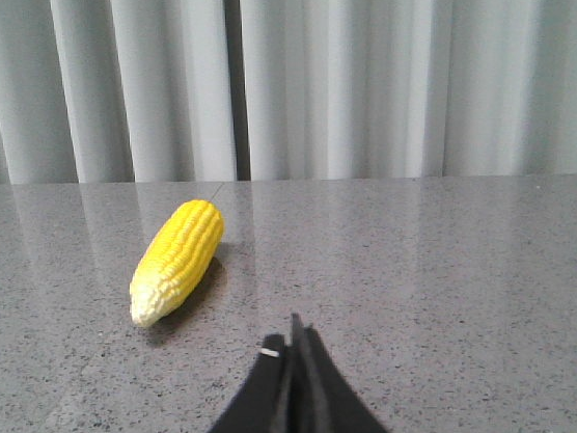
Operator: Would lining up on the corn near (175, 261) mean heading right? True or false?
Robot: false
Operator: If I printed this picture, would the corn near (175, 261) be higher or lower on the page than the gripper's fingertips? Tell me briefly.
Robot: The corn near (175, 261) is higher in the picture.
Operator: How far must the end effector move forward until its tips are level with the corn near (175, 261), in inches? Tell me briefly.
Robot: Close to 9.1 in.
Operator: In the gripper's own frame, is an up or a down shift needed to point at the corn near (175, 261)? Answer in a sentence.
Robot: Move down.
